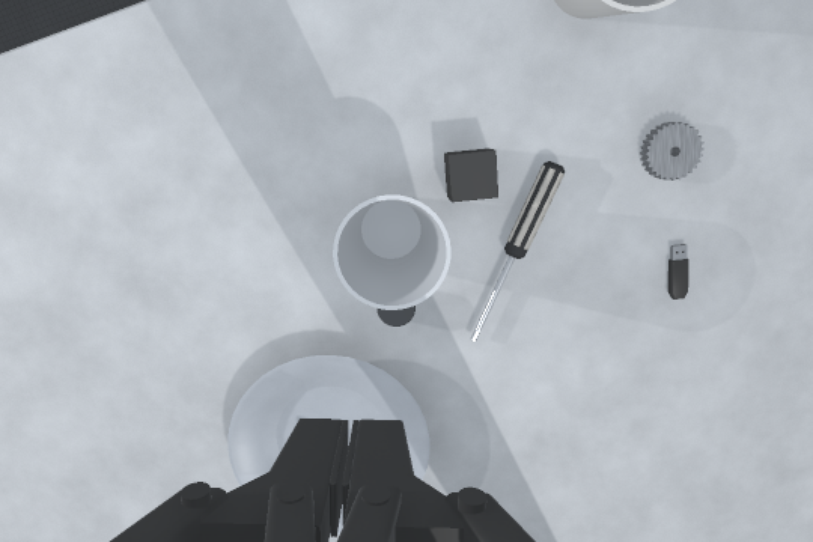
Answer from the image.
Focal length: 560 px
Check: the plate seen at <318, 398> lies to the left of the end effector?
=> Yes
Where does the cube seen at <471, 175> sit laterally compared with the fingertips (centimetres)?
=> Right by 6.2 centimetres
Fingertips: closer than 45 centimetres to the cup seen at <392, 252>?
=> Yes
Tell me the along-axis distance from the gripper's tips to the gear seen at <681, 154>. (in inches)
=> 13.3 inches
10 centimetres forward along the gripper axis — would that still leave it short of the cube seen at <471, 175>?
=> Yes
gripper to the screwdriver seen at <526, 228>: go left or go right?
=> Right
